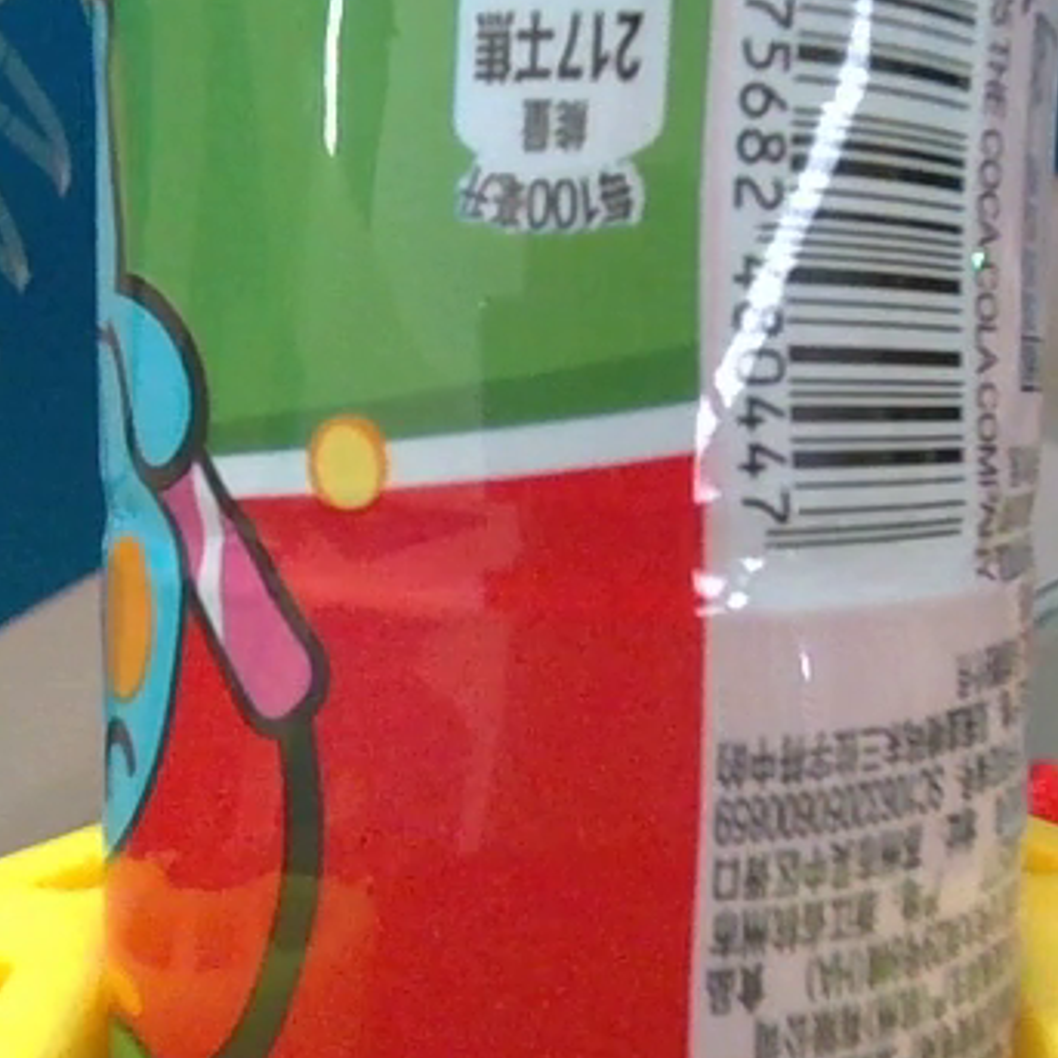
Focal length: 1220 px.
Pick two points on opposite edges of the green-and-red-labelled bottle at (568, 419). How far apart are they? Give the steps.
Physical span ≈ 5.2 cm
Endpoints: (100, 419), (1037, 419)
Span in the image = 1037 - 100 = 937 px
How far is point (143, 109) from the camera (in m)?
0.07
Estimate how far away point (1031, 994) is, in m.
0.06
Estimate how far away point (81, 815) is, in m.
0.59
